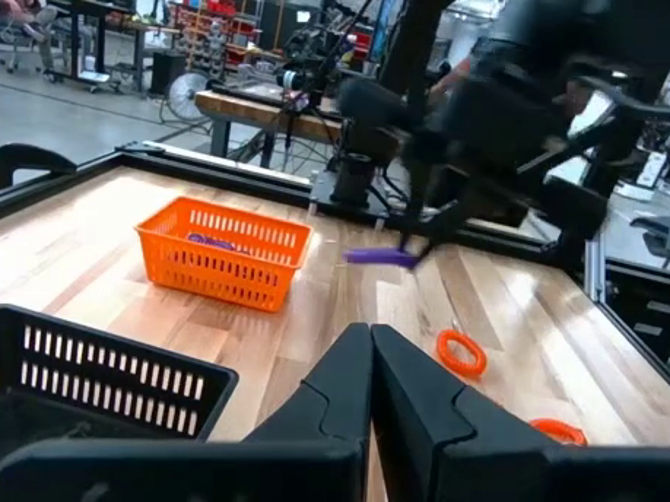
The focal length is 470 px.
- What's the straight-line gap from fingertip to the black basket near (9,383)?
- The gap from the gripper tips to the black basket near (9,383) is around 28 cm.
